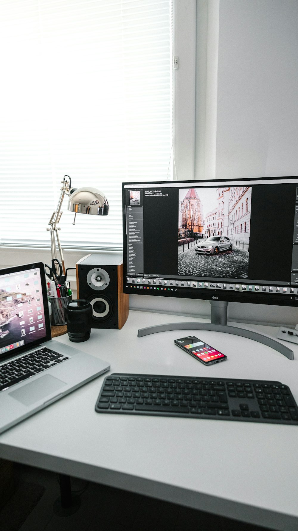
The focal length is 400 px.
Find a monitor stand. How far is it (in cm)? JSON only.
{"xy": [219, 327], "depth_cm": 117.6}
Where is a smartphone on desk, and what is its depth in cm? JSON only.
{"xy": [200, 350], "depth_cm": 104.5}
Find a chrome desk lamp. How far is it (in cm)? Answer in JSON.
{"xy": [75, 205], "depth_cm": 113.3}
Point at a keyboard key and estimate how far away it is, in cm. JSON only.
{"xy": [162, 408], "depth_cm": 81.3}
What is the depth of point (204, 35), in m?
1.221
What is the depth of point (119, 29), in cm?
129.4
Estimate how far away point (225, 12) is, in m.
1.132
